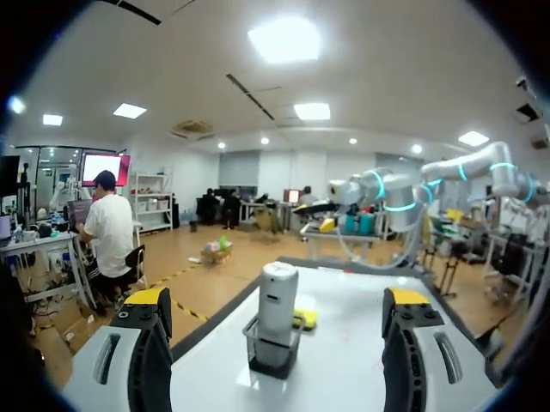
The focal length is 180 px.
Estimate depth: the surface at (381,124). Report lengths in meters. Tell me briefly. 2.94 m from the camera.
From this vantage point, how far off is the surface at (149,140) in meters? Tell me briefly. 3.59 m.
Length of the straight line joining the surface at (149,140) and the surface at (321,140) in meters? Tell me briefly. Best guess: 4.50 m.
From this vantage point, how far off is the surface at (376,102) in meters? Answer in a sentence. It's roughly 2.23 m from the lens.
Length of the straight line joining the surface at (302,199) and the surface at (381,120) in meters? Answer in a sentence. It comes to 2.56 m.
